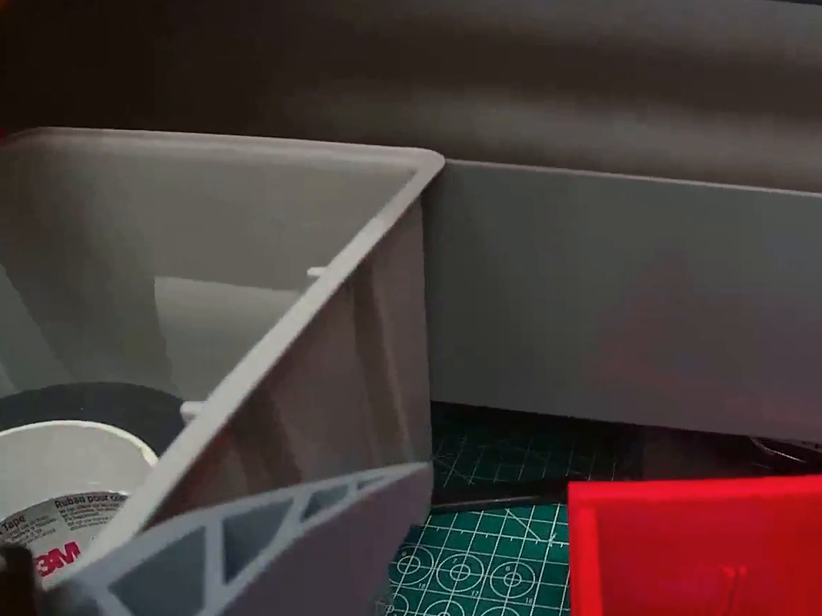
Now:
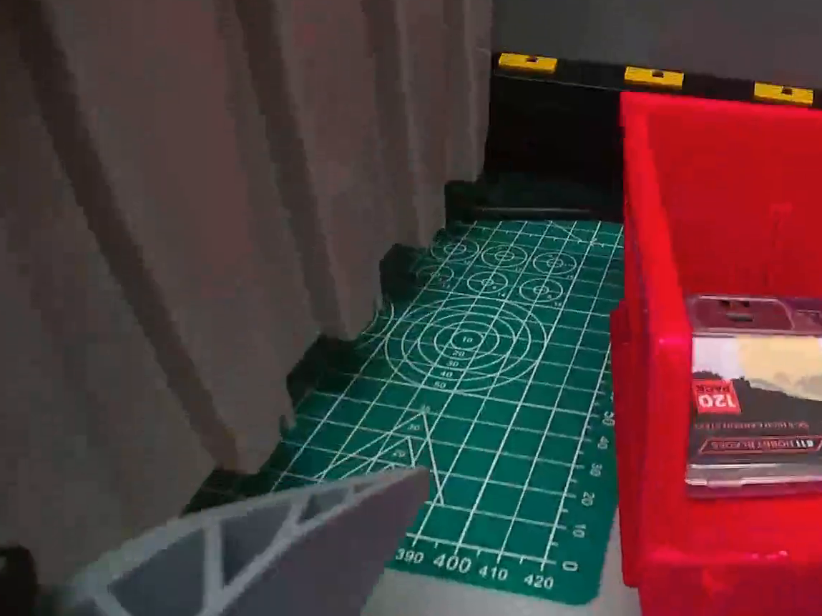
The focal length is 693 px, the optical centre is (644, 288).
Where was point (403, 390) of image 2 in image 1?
out of view
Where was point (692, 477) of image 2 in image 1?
out of view
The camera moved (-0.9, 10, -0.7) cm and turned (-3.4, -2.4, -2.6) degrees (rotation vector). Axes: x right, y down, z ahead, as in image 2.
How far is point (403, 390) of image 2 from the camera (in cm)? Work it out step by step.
Same point in image 1: out of view, so can't triangulate
Estimated depth ~ 19.8 cm
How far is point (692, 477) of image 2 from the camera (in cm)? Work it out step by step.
Same point in image 1: out of view, so can't triangulate
Estimated depth ~ 16.3 cm
